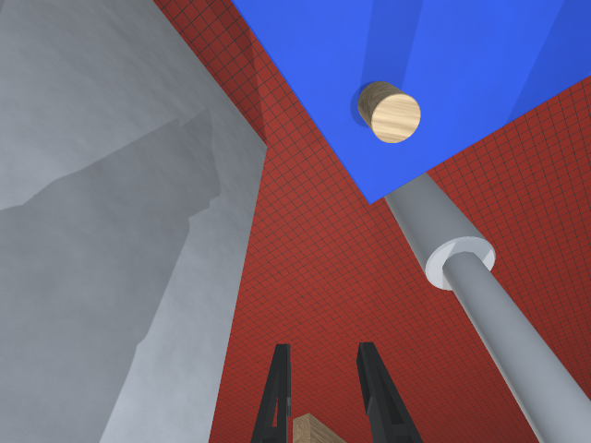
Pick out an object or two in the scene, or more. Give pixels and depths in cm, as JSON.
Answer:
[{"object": "cylinder", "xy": [389, 112], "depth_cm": 27.9}]

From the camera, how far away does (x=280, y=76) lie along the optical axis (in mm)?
921

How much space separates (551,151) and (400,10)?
1.033 m

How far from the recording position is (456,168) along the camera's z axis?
3.507 feet

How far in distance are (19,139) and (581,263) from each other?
1.697m

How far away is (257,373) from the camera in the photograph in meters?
1.618

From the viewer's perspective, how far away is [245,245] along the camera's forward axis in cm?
56.2

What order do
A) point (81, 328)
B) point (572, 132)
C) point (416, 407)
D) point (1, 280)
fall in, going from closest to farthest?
point (1, 280), point (81, 328), point (572, 132), point (416, 407)

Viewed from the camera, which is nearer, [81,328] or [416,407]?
[81,328]

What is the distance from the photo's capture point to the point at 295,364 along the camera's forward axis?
158.3 cm

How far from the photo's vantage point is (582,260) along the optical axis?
50.06 inches

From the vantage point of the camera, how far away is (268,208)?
1138 mm

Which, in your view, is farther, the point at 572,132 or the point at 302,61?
the point at 572,132

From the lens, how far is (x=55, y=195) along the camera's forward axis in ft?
0.990

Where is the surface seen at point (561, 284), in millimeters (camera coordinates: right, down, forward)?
(1084, 257, 1335)

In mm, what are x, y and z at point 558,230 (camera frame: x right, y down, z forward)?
(959, 32, 1197)

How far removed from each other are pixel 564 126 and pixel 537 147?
0.086 metres

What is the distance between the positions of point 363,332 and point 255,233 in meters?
0.698
